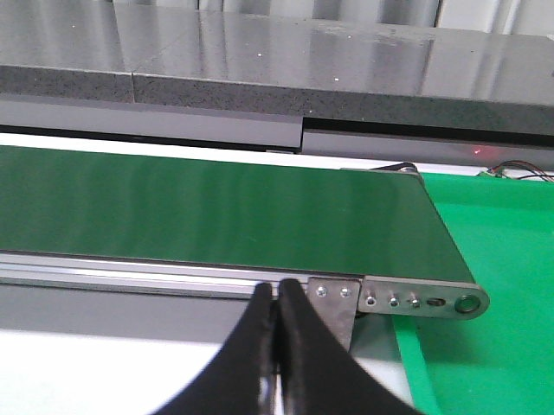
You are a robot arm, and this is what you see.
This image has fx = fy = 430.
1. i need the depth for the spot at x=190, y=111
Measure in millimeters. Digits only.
571
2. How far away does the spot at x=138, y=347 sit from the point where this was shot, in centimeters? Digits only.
30.2
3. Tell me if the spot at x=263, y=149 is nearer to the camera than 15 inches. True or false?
False
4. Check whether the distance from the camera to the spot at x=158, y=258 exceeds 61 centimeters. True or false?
False
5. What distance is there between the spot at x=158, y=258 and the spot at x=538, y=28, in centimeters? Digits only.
118.4
